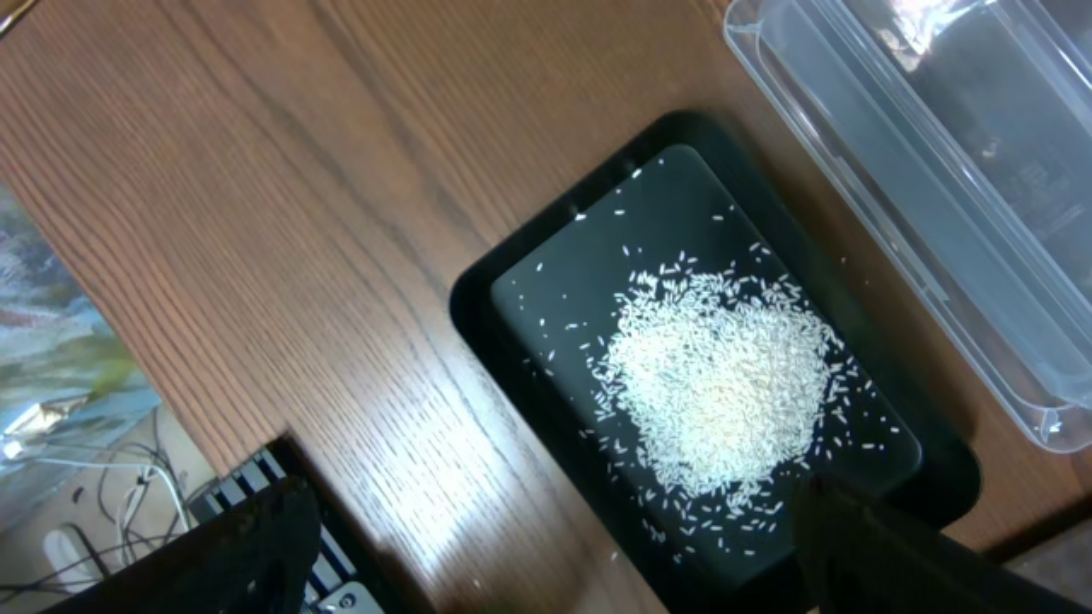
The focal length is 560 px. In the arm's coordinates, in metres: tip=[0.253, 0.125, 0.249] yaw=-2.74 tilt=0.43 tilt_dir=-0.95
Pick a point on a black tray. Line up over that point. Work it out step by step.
Black tray: at (676, 196)
Where the gripper would land: (587, 344)
Error right in the image ≈ 0.054 m
Error up in the image ≈ 0.092 m
Image right, in the arm's axes = (cos(yaw), sin(yaw)) = (cos(-2.74), sin(-2.74)) = (-0.920, -0.391)
Image up, in the arm's axes = (-sin(yaw), cos(yaw)) = (0.391, -0.920)
Move = error right × image right + error up × image up = 0.054 × (-0.920, -0.391) + 0.092 × (0.391, -0.920) = (-0.014, -0.106) m
New position = tip + move = (0.253, 0.125) + (-0.014, -0.106) = (0.239, 0.019) m
Length of the move = √((-0.014)² + (-0.106)²) = 0.107 m
Lined up before moving (within 0.02 m)? 0.107 ≥ 0.02, so no
